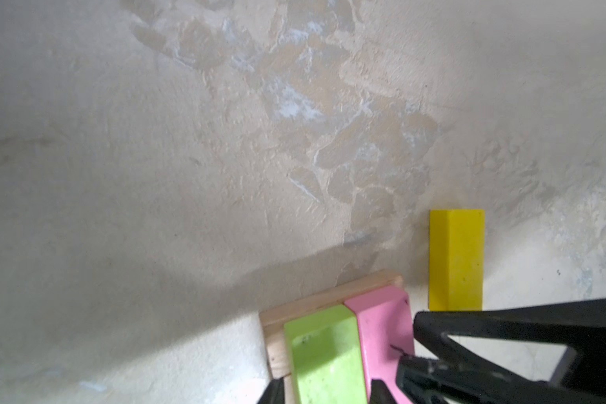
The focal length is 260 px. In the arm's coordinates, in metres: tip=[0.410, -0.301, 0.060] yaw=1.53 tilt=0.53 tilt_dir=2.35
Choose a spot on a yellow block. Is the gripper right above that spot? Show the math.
Yellow block: pixel (456, 226)
Where the gripper would land: (312, 350)
Error right in the picture ≈ 0.094 m
Error up in the picture ≈ 0.042 m
Picture right, in the arm's axes = (cos(yaw), sin(yaw)) = (cos(1.53), sin(1.53)) = (0.041, 0.999)
Picture up, in the arm's axes = (-sin(yaw), cos(yaw)) = (-0.999, 0.041)
Move = error right * picture right + error up * picture up = 0.094 * (0.041, 0.999) + 0.042 * (-0.999, 0.041) = (-0.038, 0.096) m
New position = tip + move = (0.410, -0.301) + (-0.038, 0.096) = (0.372, -0.205) m
Distance to move = sqrt((-0.038)^2 + 0.096^2) = 0.103 m
Lined up (within 0.02 m)? 0.103 >= 0.02, so no
